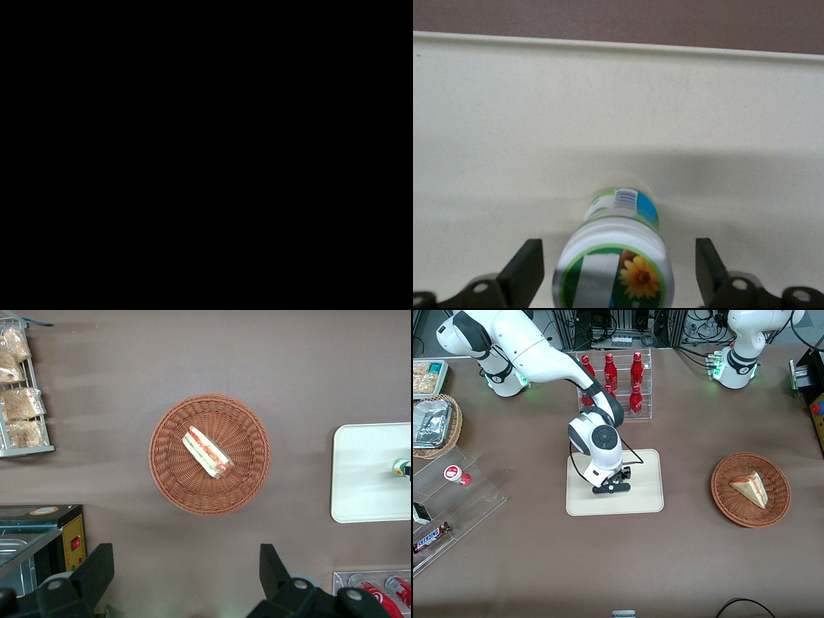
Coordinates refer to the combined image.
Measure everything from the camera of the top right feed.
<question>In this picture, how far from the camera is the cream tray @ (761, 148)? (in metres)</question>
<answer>0.204 m or so.</answer>
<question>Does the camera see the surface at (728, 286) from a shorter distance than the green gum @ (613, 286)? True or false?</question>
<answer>true</answer>
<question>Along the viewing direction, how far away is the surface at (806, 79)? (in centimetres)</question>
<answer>About 19.4 cm.</answer>
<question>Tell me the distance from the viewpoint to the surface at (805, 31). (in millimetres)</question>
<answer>It's about 192 mm away.</answer>
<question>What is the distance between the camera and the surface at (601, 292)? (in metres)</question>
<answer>I'd say 0.134 m.</answer>
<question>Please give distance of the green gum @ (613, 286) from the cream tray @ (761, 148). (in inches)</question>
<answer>5.4 in</answer>
